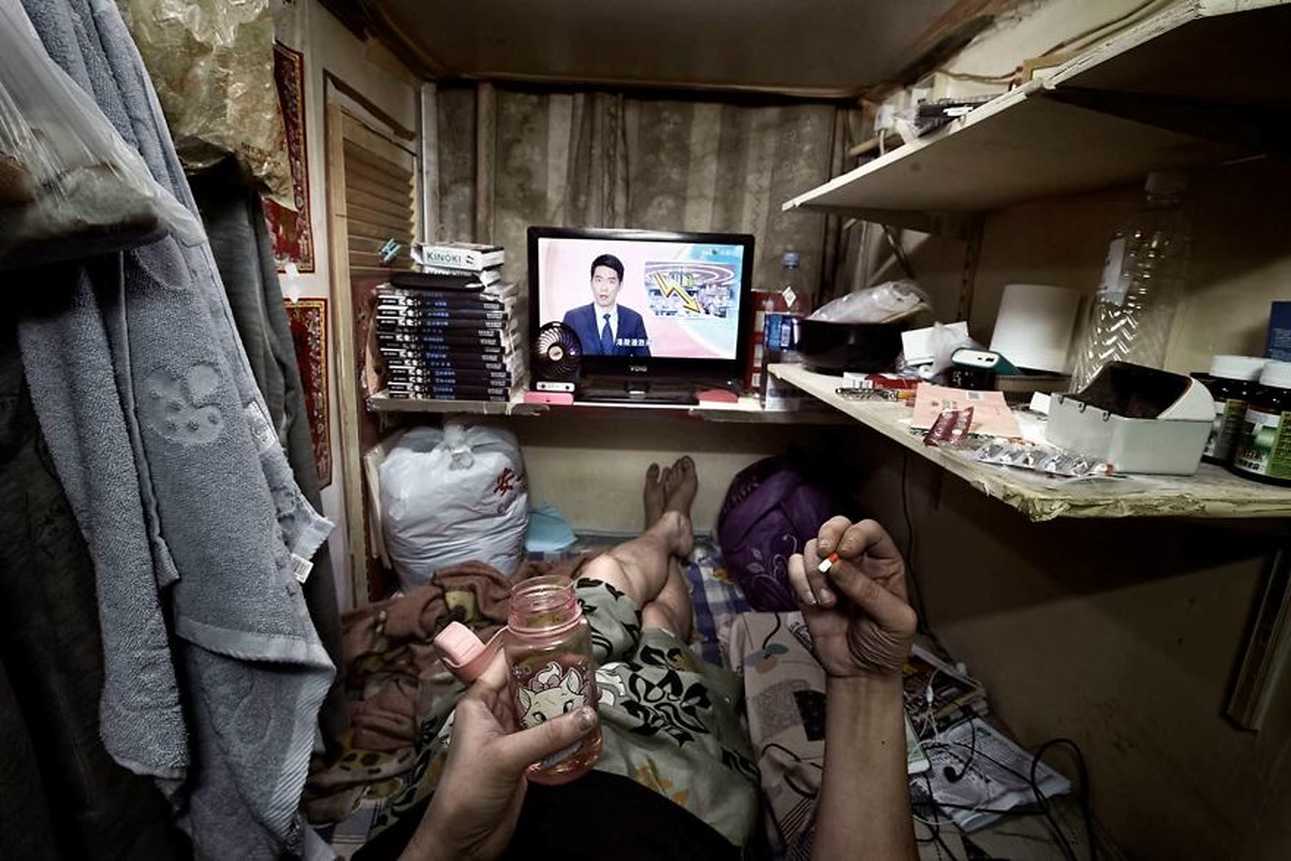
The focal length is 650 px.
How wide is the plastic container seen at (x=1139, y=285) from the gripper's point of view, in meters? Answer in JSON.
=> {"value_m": 0.103}
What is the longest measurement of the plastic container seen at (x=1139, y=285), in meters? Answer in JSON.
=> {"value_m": 0.302}
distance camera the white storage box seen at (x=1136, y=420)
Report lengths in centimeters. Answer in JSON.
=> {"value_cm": 57.8}
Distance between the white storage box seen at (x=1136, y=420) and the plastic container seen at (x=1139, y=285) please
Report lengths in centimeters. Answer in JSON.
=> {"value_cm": 37.5}
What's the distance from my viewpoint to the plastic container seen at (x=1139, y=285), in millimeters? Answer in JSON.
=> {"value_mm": 839}
